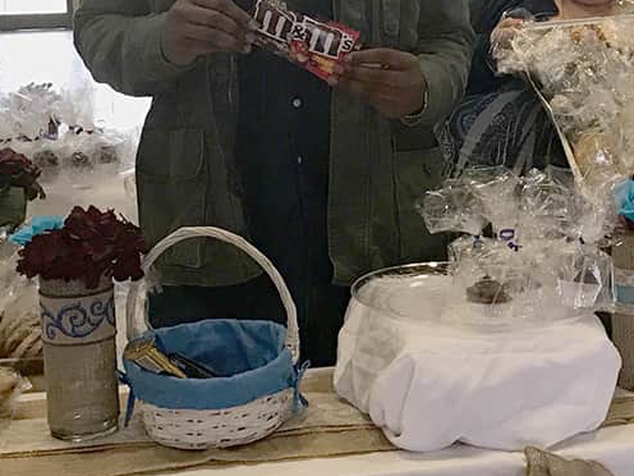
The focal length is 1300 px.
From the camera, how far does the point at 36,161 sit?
2835 millimetres

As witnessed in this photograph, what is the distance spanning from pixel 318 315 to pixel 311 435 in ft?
1.56

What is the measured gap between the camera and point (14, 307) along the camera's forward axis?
6.36 ft

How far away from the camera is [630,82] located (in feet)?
6.00

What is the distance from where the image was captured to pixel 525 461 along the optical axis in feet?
4.97

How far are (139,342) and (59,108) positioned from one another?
1469mm

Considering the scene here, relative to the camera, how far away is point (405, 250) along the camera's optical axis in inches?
81.7

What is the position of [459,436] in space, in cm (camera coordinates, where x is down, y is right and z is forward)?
(23, 17, 154)

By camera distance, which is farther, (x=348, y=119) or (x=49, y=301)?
(x=348, y=119)

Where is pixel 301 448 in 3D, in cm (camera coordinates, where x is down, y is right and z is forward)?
(25, -2, 158)

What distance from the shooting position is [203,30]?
1.87 m

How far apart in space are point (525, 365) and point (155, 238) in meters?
0.74

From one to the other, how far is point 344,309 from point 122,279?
0.58 m

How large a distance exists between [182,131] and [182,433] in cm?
58

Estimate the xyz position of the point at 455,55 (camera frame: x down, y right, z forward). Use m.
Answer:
(-0.28, 0.22, 2.01)

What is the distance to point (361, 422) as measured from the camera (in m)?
1.64

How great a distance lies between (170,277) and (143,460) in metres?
0.48

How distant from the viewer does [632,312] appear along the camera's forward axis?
1.67 m

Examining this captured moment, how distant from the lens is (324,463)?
1544mm

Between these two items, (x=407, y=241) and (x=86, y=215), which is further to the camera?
(x=407, y=241)
